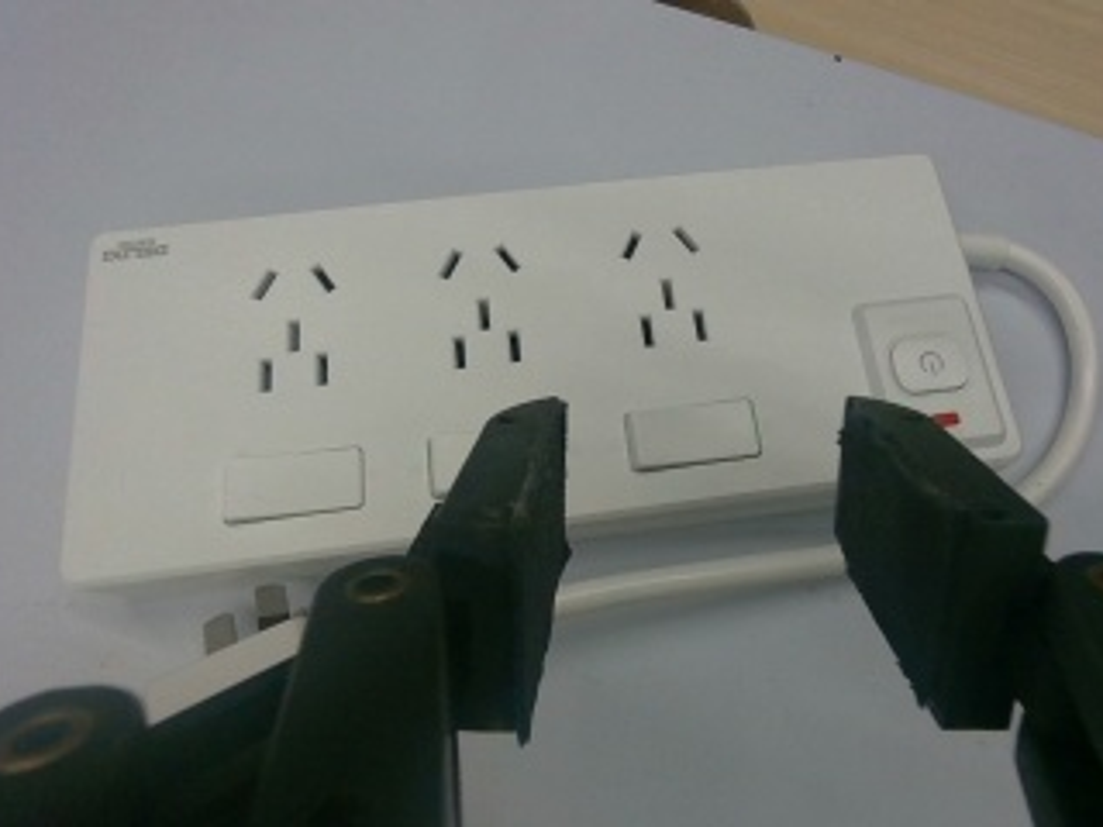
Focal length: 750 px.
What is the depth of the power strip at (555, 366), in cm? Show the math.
Physical span ≈ 20.8 cm
Edge pixels: (78, 415), (980, 324)
Span in the image = √((980 − 78)² + (415 − 324)²) = 907 px
Depth = focal length × physical span / span in the image = 750 × 20.8 / 907 = 17.2 cm
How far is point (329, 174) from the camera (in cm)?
21.6
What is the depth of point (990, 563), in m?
0.073
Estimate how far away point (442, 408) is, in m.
0.168
